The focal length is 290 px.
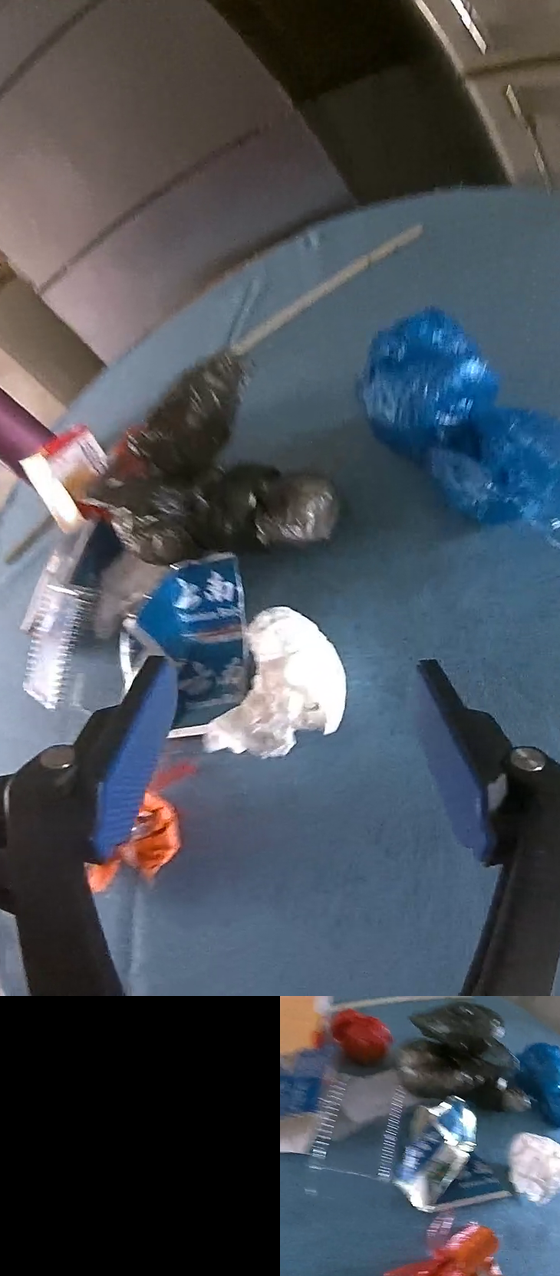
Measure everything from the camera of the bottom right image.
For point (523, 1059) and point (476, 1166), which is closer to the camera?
point (476, 1166)

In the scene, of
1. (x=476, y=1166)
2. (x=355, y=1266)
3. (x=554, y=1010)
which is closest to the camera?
(x=355, y=1266)

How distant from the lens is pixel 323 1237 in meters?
0.160

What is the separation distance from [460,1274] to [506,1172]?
0.110m

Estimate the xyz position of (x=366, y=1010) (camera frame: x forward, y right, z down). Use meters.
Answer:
(0.378, -0.068, -0.180)

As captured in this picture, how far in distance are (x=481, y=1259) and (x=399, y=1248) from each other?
1.99 inches

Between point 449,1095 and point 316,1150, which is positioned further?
point 449,1095

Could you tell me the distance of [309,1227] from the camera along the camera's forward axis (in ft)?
0.531

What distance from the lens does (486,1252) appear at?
153mm

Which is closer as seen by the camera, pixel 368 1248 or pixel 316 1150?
pixel 368 1248

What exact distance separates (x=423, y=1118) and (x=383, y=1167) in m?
0.044

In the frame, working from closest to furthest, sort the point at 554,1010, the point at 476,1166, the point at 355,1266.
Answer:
1. the point at 355,1266
2. the point at 476,1166
3. the point at 554,1010

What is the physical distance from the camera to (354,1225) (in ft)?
0.557

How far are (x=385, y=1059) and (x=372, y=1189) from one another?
0.158 metres

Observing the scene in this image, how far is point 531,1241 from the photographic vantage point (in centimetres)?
19.2

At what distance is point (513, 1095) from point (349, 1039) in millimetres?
160

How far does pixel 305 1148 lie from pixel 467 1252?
12.8cm

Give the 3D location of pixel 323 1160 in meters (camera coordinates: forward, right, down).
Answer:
(0.197, -0.067, 0.016)

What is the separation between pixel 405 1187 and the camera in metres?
0.193

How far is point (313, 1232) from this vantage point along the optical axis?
0.526 ft

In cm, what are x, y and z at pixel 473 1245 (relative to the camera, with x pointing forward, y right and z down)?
(15.1, 3.0, 5.9)

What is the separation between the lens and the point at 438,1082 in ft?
0.725

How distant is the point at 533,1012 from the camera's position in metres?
0.855
